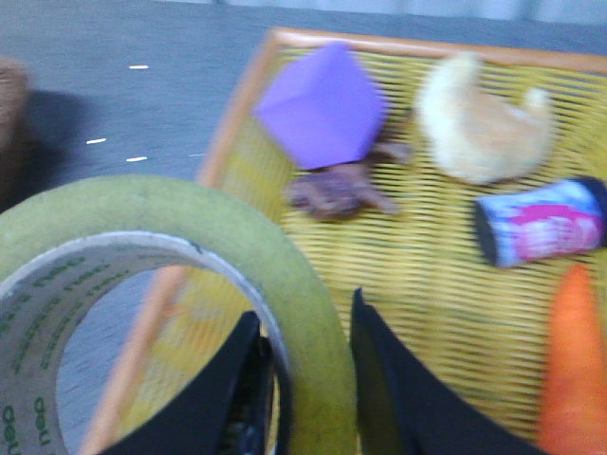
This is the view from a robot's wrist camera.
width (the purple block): 7.9 cm.
